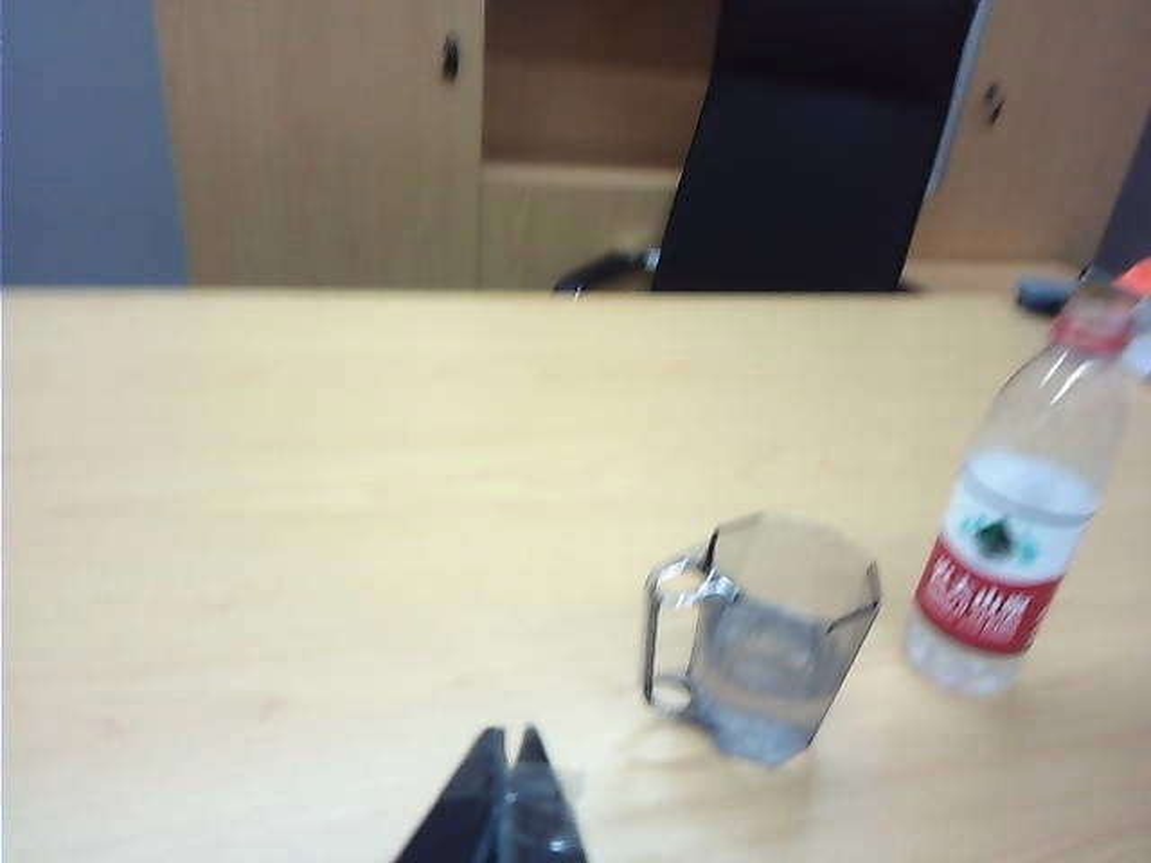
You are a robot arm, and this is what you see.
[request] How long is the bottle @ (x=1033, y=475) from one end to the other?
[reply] 22.9 cm
